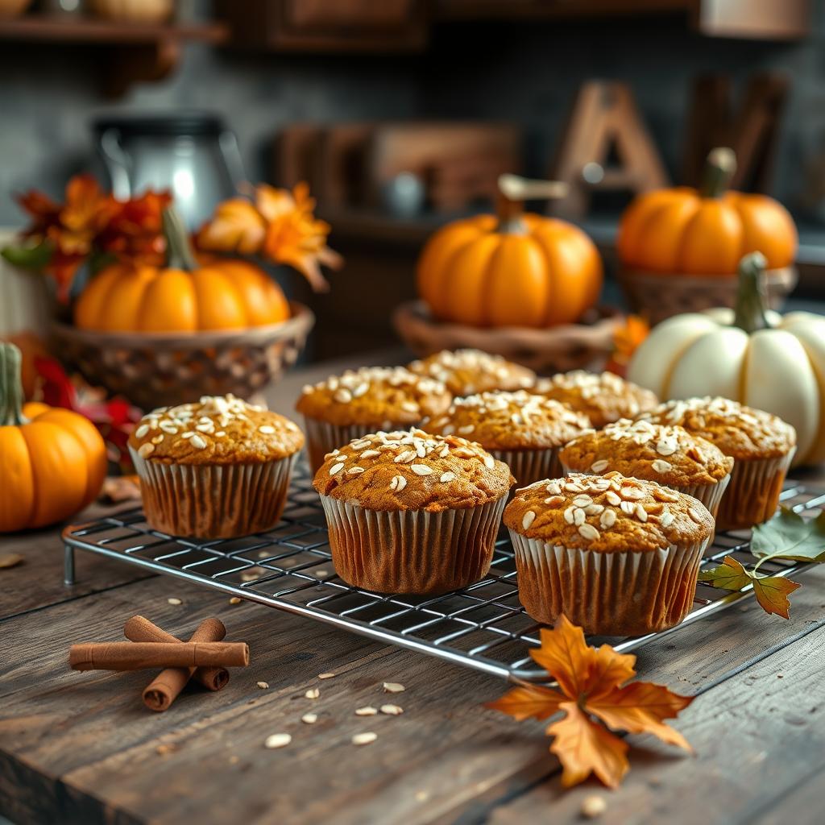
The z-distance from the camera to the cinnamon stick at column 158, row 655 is 0.663m.
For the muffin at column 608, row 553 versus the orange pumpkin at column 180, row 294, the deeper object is the orange pumpkin.
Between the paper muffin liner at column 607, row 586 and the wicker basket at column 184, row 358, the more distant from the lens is the wicker basket.
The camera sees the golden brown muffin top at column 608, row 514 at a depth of 0.681m.
